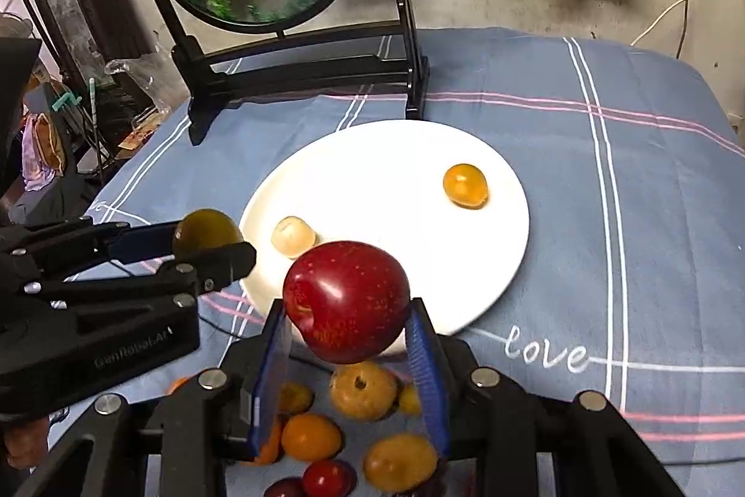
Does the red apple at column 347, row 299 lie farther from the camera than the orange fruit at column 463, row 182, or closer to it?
Closer.

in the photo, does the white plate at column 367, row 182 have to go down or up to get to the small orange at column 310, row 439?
Down.

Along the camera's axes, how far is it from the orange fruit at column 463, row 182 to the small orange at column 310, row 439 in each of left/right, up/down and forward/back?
Left 12.3 centimetres, down 17.4 centimetres, back 9.8 centimetres.

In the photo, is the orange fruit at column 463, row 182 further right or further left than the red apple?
Right.

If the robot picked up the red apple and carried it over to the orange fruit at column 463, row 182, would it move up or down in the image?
Up.

